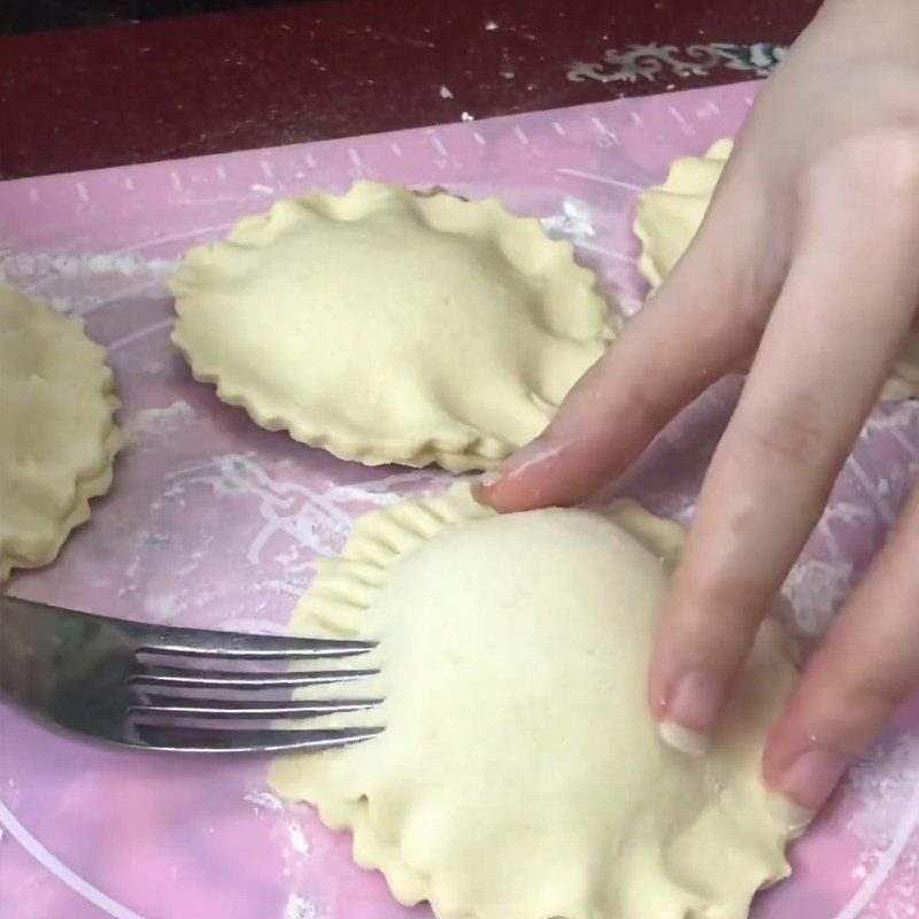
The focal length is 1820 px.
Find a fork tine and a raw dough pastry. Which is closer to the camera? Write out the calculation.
Fork tine: pixel (246, 707), depth ≈ 32.7 cm
Raw dough pastry: pixel (391, 323), depth ≈ 38.7 cm
Comparison: 32.7 < 38.7
Closer to the camera: fork tine
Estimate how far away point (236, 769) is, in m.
0.33
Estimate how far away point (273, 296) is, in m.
0.40
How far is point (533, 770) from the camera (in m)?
0.32
